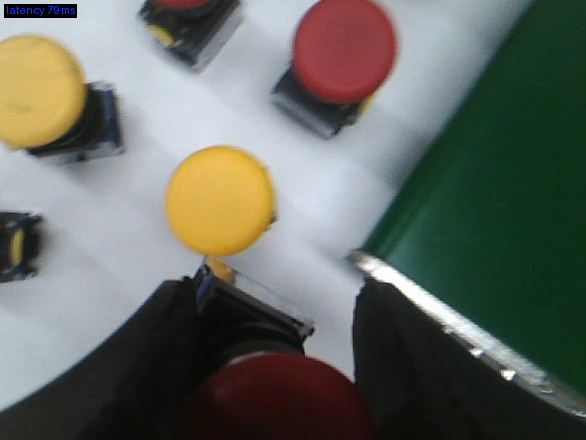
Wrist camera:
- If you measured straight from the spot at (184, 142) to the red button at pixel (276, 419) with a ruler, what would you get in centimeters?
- ~18.3 centimeters
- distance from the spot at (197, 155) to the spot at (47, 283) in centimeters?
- Straight line: 11.5 centimeters.
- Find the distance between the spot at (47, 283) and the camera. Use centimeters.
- It's about 25.3 centimeters away.
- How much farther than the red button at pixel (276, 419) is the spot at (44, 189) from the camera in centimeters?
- Roughly 15.5 centimeters.
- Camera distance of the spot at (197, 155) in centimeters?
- About 18.9 centimeters from the camera.
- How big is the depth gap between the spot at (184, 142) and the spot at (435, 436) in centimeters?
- It's 17.9 centimeters deeper.
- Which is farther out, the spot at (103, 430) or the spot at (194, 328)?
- My answer is the spot at (194, 328).
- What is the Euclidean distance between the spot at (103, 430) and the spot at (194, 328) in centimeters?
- roughly 5.9 centimeters
